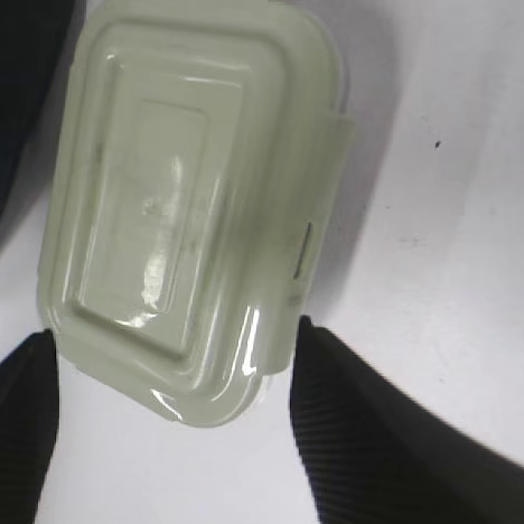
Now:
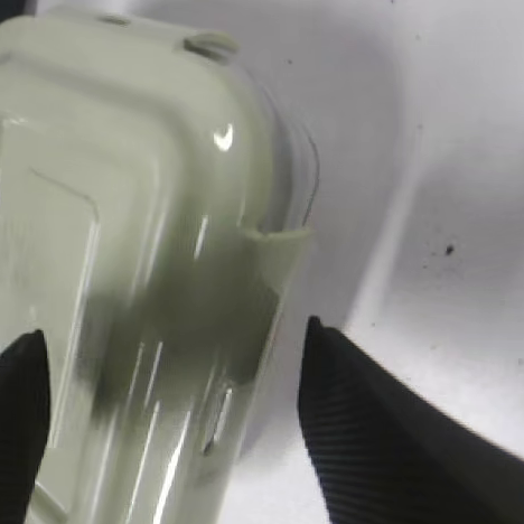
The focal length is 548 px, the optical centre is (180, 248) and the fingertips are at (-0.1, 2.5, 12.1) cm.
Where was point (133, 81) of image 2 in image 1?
[235, 18]
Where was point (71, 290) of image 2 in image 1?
[184, 181]
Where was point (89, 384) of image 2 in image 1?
[201, 248]
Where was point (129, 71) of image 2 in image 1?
[231, 12]
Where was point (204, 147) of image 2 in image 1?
[294, 56]
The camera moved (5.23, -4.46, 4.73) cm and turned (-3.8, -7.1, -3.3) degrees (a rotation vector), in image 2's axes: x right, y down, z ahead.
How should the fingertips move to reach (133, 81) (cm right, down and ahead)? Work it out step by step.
Match in image 1: (235, 18)
Lens distortion: small
Without the rotation = (235, 18) rotated by (3.8, 7.1, 3.3) degrees = (323, -26)
Parallax in x = 323 - 133 = 190 px
Pixels from centre = 323 - 180 = 143 px
Depth = (focal length × move right - pixels from centre × move ahead) / parallax = (548 × 5.23 - 143 × 4.73) / 190 = (2866.04 - 676.39) / 190 = 2189.65 / 190 = 11.5 cm
Right of the camera = (x - centre x) × depth / focal length = (133 - 180) × 11.5 / 548 = -1.0 cm
Down from the camera = (y - centre y) × depth / focal length = (81 - 248) × 11.5 / 548 = -3.5 cm
Offset = (right, down, depth) - fingertips = (-1.0, -3.5, 11.5) - (-0.1, 2.5, 12.1) = (-0.9, -6.0, -0.6) cm
Between the fingers? no
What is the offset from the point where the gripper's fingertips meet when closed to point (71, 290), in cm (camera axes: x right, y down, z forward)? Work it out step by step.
Match in image 1: (184, 181)
Lens distortion: small
Without the rotation = (184, 181) rotated by (3.8, 7.1, 3.3) degrees = (258, 145)
Parallax in x = 258 - 71 = 187 px
Pixels from centre = 258 - 180 = 78 px
Depth = (focal length × move right - pixels from centre × move ahead) / parallax = (548 × 5.23 - 78 × 4.73) / 187 = (2866.04 - 368.94) / 187 = 2497.1 / 187 = 13.4 cm
Right of the camera = (x - centre x) × depth / focal length = (71 - 180) × 13.4 / 548 = -2.7 cm
Down from the camera = (y - centre y) × depth / focal length = (290 - 248) × 13.4 / 548 = 1.0 cm
Offset = (right, down, depth) - fingertips = (-2.7, 1.0, 13.4) - (-0.1, 2.5, 12.1) = (-2.6, -1.5, 1.3) cm
Between the fingers? no
